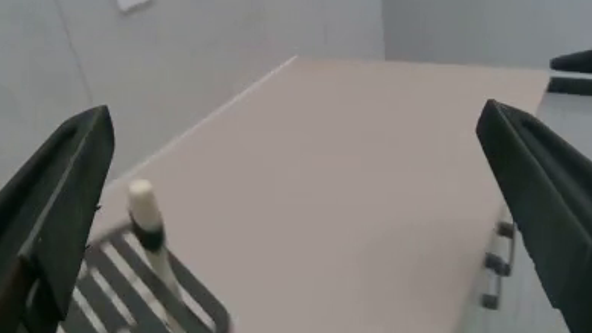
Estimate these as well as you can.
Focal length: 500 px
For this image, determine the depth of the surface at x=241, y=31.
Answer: ~1150 millimeters
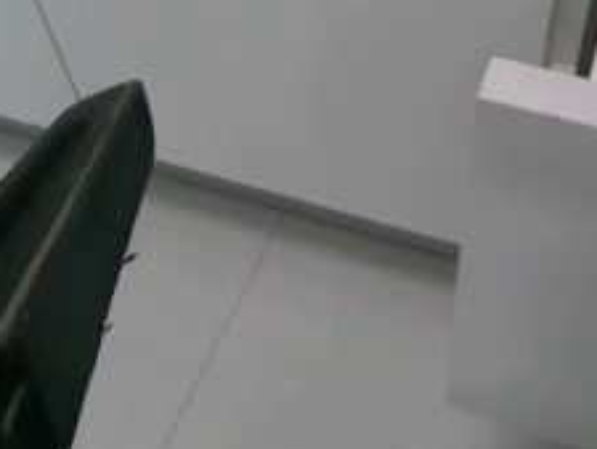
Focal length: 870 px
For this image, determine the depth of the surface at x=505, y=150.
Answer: ~253 millimeters
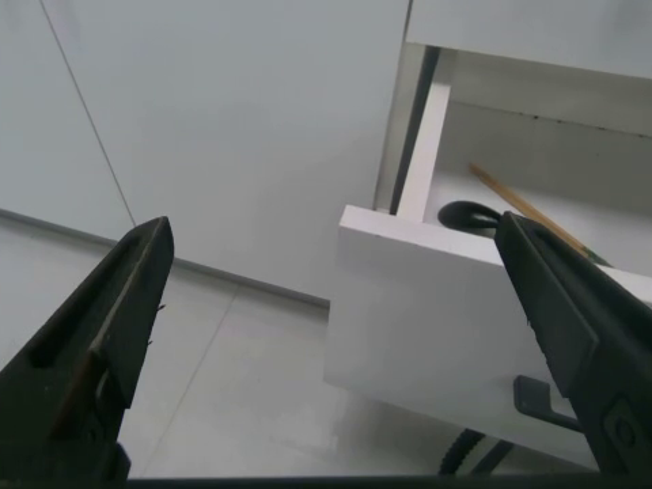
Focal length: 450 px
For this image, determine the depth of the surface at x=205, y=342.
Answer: ~757 millimeters
